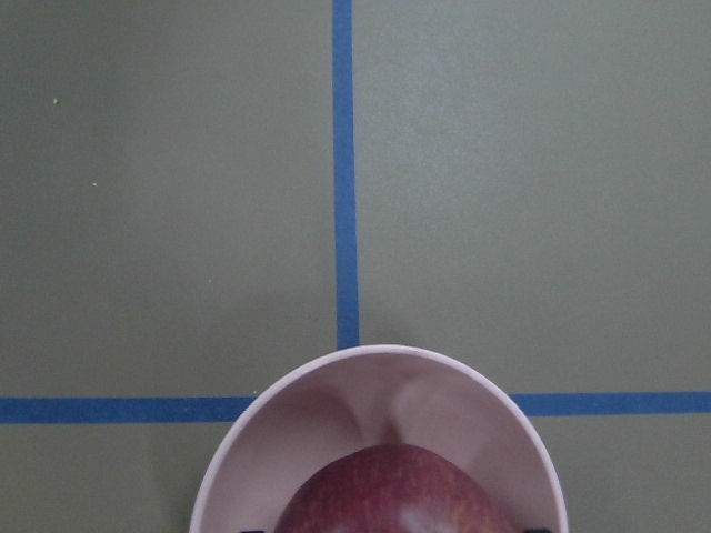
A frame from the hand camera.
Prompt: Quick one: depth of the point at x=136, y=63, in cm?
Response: The camera is separated from the point at x=136, y=63 by 23.7 centimeters.

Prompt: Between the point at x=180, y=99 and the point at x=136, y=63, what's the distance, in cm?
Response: The actual distance between the point at x=180, y=99 and the point at x=136, y=63 is close to 2.7 centimeters.

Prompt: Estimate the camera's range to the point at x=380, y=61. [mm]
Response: Looking through the camera, the point at x=380, y=61 is about 254 millimeters away.

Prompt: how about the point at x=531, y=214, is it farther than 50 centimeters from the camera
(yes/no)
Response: no

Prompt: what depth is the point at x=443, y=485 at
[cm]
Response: Seen from the camera, the point at x=443, y=485 lies at a depth of 16.1 centimeters.

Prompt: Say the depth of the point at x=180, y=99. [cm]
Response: The estimated depth of the point at x=180, y=99 from the camera is 23.6 centimeters.

